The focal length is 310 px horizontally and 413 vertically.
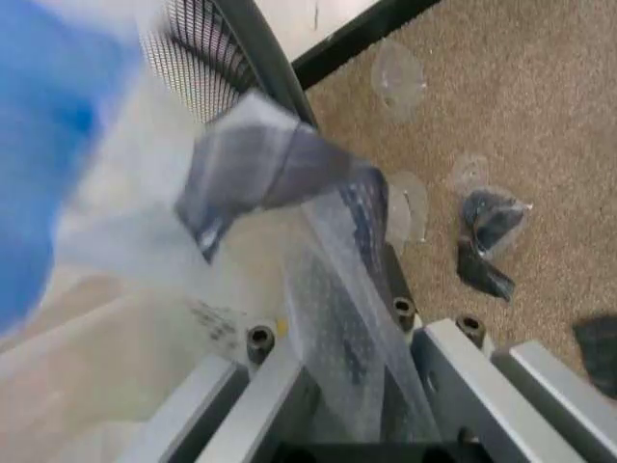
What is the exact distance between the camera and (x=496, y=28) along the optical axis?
0.404 metres

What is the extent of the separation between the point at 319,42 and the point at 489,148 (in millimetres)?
257

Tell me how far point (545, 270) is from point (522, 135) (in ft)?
0.412

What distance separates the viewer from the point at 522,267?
36.2cm

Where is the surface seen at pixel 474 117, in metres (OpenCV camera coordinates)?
(0.222, -0.114, 0.404)

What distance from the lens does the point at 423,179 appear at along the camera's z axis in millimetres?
421

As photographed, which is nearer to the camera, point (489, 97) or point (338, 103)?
point (489, 97)

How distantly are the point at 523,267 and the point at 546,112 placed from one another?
14.5 centimetres

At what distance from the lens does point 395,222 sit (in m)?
0.429

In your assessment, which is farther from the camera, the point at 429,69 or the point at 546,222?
the point at 429,69

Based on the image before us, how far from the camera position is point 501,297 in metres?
0.366

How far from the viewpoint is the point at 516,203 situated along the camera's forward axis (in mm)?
373

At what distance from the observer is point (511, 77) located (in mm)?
391

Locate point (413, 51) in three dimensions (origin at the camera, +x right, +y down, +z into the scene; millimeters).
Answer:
(155, -196, 445)

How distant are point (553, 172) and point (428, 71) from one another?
0.182 m

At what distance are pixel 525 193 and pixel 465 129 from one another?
9.3 cm

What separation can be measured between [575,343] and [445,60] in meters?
0.300

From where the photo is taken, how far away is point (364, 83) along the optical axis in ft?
1.543

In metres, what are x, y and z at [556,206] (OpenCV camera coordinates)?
(0.292, -0.023, 0.357)

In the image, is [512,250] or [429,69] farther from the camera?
[429,69]

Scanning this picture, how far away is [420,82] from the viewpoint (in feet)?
1.432
